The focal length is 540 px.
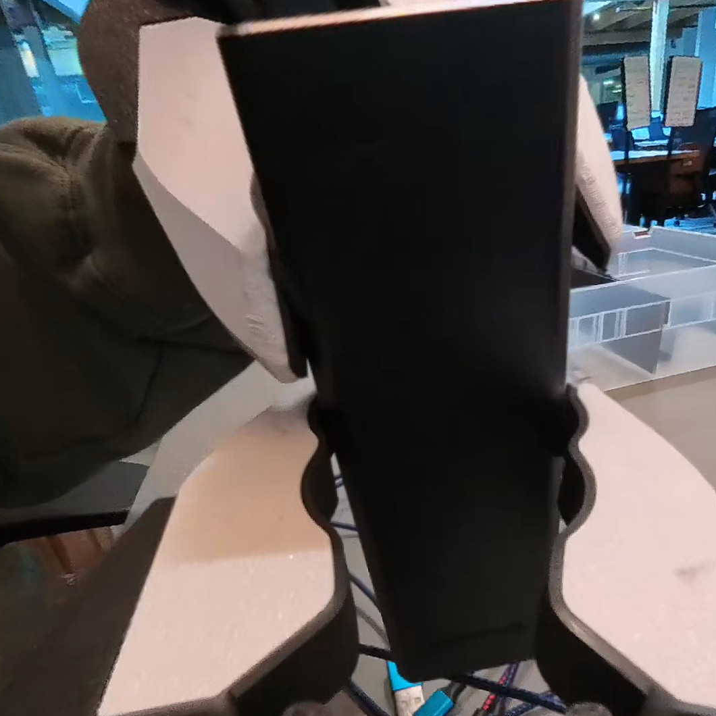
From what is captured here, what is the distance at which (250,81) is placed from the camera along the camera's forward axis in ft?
0.273

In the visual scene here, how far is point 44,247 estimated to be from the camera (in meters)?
0.244

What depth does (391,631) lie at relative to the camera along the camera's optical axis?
0.438 ft

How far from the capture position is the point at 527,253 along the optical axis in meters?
0.091

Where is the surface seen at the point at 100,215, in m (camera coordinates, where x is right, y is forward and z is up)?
(-0.093, 0.237, 0.051)

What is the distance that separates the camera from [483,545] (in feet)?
0.393

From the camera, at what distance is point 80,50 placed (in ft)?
0.462

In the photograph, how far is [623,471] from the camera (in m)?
0.088

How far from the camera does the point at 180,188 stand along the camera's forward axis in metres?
0.112

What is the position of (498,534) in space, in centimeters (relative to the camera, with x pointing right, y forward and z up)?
(3.4, 11.9, -4.2)

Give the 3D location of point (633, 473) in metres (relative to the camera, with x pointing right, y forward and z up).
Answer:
(0.050, 0.087, -0.021)

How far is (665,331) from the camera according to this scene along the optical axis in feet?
1.469
